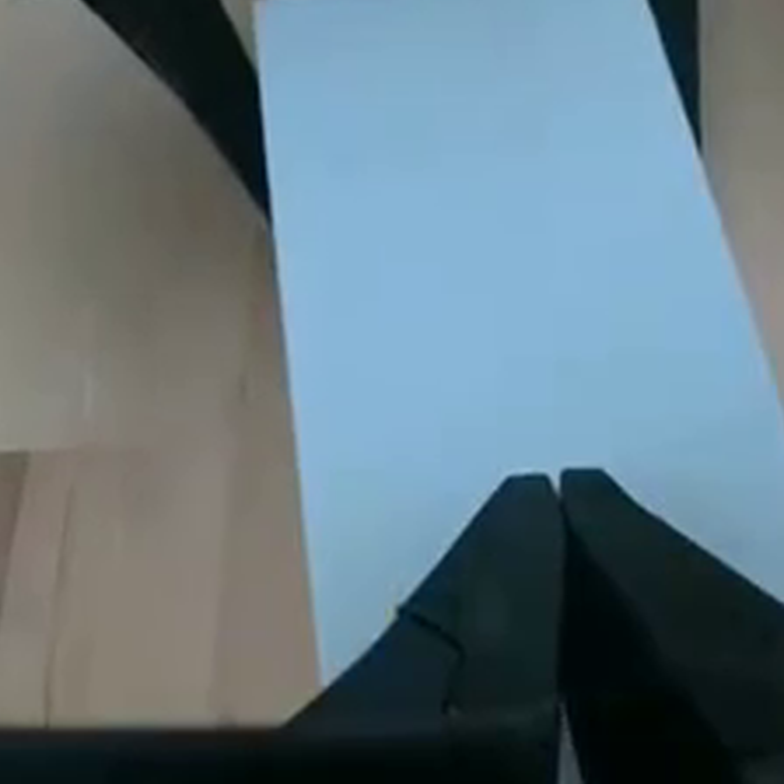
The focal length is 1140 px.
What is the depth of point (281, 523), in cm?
15.2
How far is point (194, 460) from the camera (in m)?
0.158
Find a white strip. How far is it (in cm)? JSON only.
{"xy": [523, 337], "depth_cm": 11.0}
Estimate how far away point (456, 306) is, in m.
0.112
